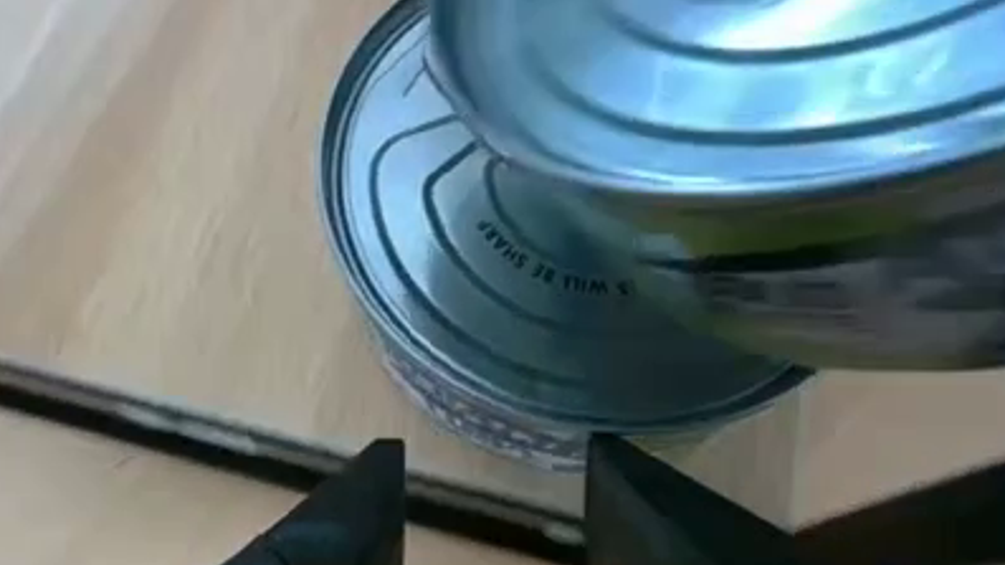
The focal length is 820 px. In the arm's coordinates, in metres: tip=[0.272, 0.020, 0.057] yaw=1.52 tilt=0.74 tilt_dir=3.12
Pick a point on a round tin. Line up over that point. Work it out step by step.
Round tin: at (527, 307)
Where the gripper would land: (456, 548)
Gap right in the picture ≈ 0.010 m
Gap up in the picture ≈ 0.027 m
Picture right, in the arm's axes = (cos(yaw), sin(yaw)) = (cos(1.52), sin(1.52)) = (0.051, 0.999)
Picture up, in the arm's axes = (-sin(yaw), cos(yaw)) = (-0.999, 0.051)
Move = gap right × picture right + gap up × picture up = 0.010 × (0.051, 0.999) + 0.027 × (-0.999, 0.051) = (-0.026, 0.011) m
Goal = tip + move = (0.272, 0.020) + (-0.026, 0.011) = (0.246, 0.031) m
Distance to move = √((-0.026)² + 0.011²) = 0.028 m
Lined up before the move (within 0.02 m)? 0.028 ≥ 0.02, so no
